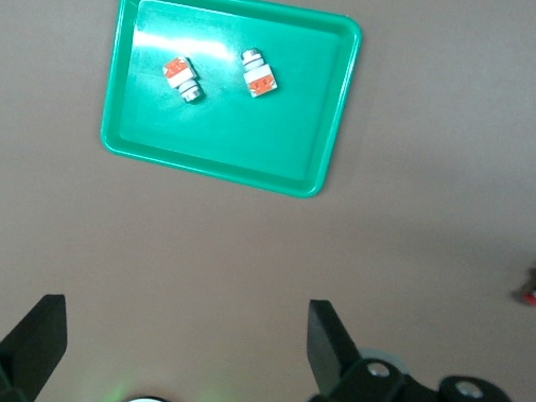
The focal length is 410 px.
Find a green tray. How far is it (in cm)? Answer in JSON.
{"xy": [317, 136], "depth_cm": 59.3}
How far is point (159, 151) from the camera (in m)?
0.633
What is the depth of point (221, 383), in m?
0.696
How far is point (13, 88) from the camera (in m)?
0.656
